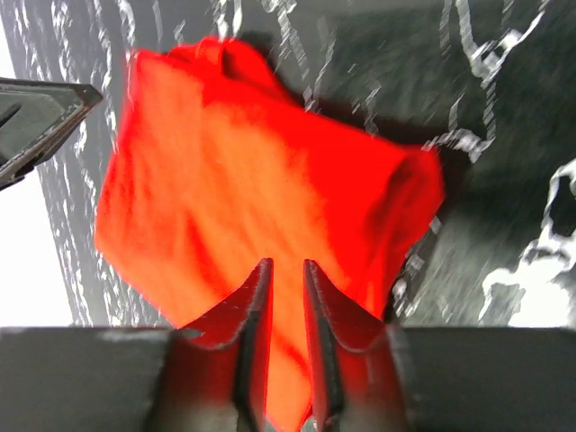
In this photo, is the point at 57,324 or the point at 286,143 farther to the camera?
the point at 57,324

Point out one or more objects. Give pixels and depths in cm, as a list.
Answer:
- red t-shirt (261, 198): 19.1 cm

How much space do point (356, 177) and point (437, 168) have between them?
3.6 centimetres

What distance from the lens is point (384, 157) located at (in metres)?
0.146

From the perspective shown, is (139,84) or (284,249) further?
(139,84)

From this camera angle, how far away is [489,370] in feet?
0.104

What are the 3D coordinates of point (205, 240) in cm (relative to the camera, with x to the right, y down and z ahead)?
(-5.8, 1.4, 23.6)

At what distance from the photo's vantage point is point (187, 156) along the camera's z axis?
0.230 meters

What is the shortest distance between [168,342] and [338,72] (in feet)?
0.553

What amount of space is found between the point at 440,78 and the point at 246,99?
96 mm

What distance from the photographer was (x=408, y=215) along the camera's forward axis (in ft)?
0.509

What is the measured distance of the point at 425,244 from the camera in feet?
0.554

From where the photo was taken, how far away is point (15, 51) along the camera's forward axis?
1.666 ft

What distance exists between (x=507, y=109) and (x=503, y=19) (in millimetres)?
32

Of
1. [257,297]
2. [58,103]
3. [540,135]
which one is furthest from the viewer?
[58,103]

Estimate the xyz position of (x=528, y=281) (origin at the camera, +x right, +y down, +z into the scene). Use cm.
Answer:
(9.7, 2.5, 14.3)

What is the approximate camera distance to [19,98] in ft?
0.691

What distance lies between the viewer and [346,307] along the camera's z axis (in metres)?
0.092
